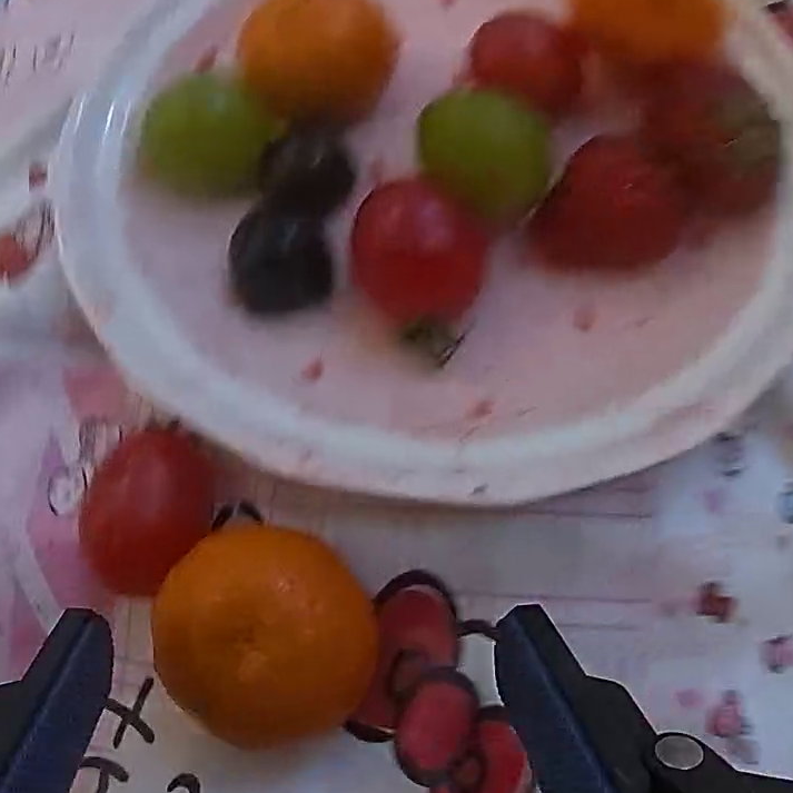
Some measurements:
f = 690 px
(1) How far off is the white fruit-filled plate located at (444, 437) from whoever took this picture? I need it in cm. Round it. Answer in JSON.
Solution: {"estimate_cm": 13}
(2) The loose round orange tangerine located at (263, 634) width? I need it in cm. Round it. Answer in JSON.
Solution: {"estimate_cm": 4}
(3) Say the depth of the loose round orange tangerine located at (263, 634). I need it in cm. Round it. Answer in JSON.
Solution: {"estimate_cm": 11}
